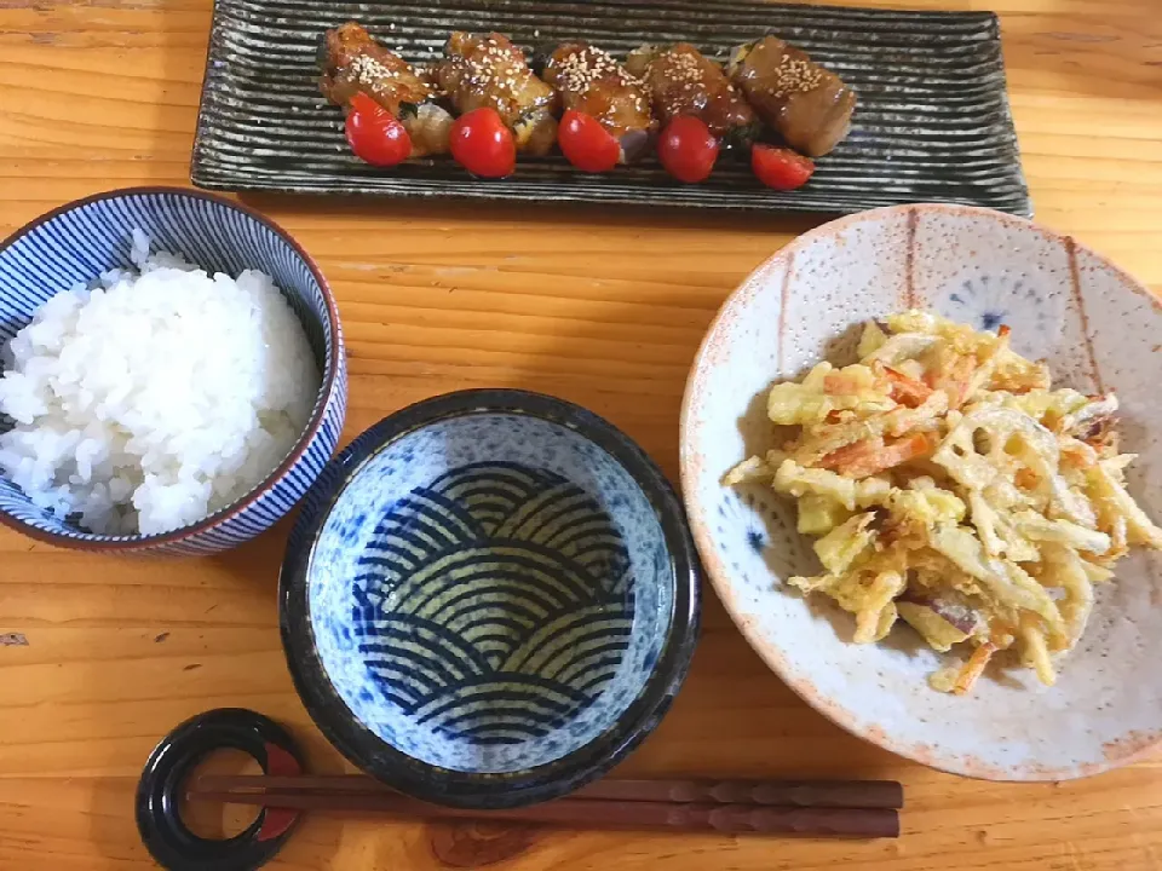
Along its longest axis, how long is the cherry tomato at <375, 133> in inches? Roughly is fine. Leave out the unit.

1

Please tell me how long the wooden chopstick at <611, 789> is. Answer in inches. Roughly is fine. Leave out the unit.

8

What does the blue wave pattern bowl at <490, 598> measure across in inches? Roughly is fine. Leave out the unit.

5

Does the glazed meat roll at <692, 90> measure wider than 0.6 inches across? (Y/N)

Y

Give an estimate of the overall length of the glazed meat roll at <692, 90>. Answer in inches. Roughly is fine. Leave out the unit.

2

